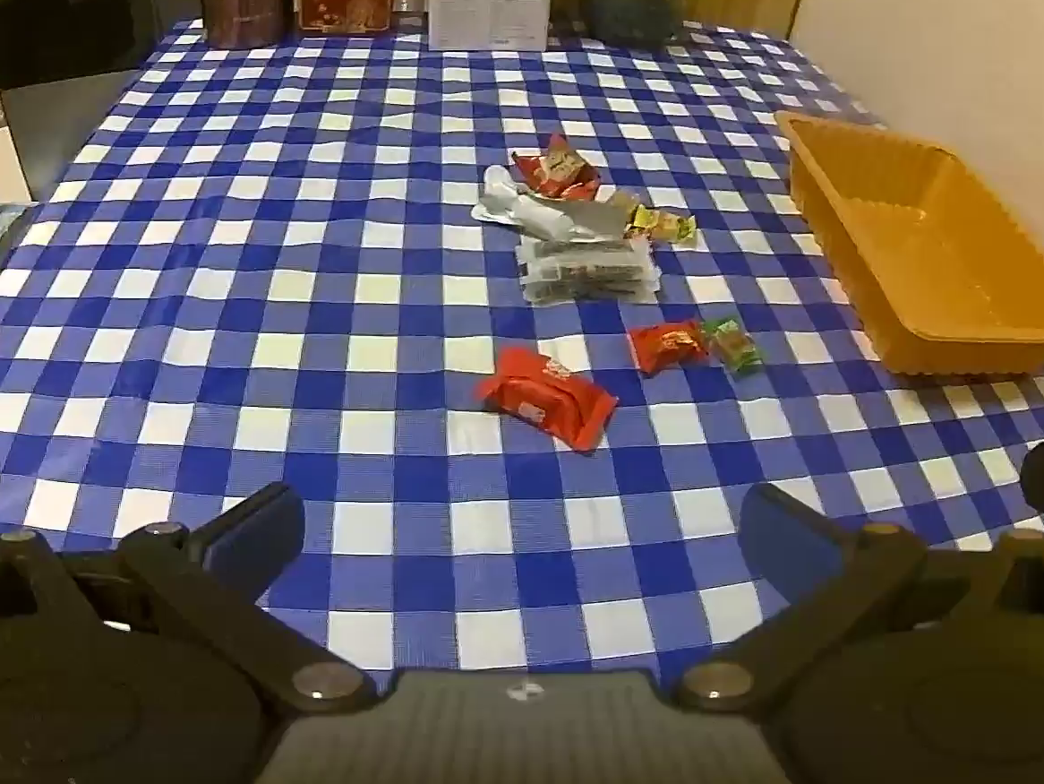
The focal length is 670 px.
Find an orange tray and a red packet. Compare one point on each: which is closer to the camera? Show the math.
Orange tray: at (945, 282), depth: about 47.8 cm
Red packet: at (533, 387), depth: about 34.0 cm
Depths: 34.0 < 47.8
Answer: red packet
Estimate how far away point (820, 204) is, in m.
0.47
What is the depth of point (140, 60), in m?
0.81
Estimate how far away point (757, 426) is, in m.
0.36
